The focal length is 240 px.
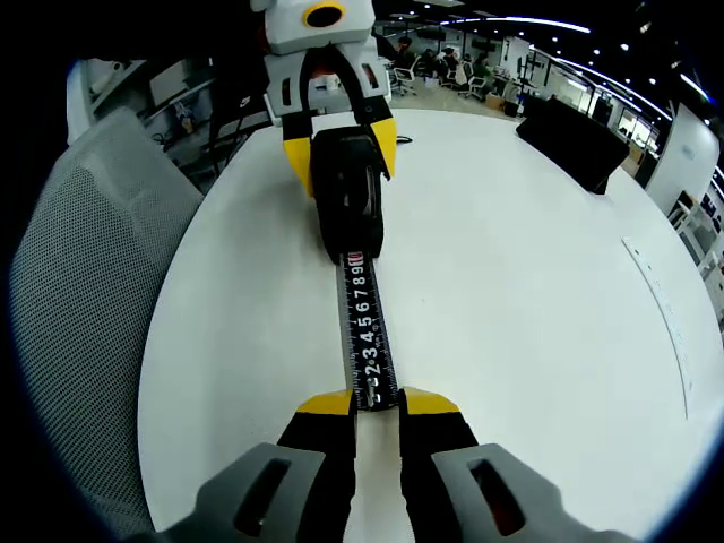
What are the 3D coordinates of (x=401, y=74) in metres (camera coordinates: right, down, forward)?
(0.513, -3.489, 2.995)

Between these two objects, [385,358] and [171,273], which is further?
[171,273]

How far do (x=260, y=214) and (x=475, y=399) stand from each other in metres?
0.250

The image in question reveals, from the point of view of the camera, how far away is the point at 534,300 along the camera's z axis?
0.156 metres

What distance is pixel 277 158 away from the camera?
31.0cm

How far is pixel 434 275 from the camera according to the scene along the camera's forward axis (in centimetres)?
17.3

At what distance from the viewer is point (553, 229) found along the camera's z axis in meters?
0.204

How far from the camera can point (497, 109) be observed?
10.017 feet

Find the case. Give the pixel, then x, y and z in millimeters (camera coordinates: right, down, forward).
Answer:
(347, 203), at (-15, -47, 147)

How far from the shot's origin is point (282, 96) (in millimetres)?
133

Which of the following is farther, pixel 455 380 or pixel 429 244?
pixel 429 244

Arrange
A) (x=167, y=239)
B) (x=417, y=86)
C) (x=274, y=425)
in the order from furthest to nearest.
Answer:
(x=417, y=86) > (x=167, y=239) > (x=274, y=425)

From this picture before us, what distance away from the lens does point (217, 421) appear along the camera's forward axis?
0.367 ft

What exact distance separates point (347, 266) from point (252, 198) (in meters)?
0.170

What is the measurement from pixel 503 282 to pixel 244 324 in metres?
0.197

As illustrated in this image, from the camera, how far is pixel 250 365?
13.7 cm

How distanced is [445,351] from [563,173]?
1.327 feet

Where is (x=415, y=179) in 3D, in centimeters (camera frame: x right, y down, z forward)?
(5.0, -11.1, 25.1)
